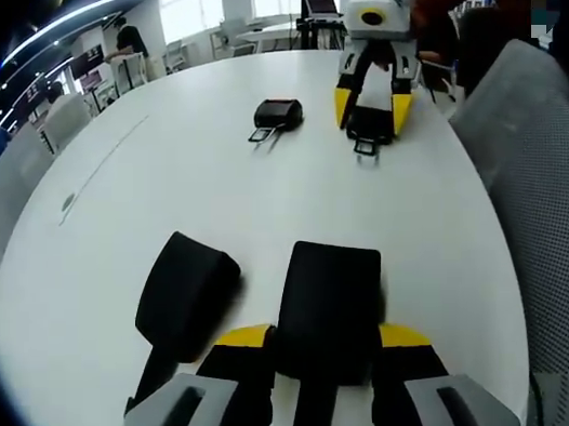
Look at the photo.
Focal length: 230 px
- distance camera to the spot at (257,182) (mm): 210
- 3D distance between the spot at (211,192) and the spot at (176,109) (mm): 300
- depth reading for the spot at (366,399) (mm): 89
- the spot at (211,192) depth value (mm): 211
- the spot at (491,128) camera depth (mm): 171
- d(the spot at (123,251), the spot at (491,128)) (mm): 419
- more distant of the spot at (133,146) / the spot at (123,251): spot at (133,146)
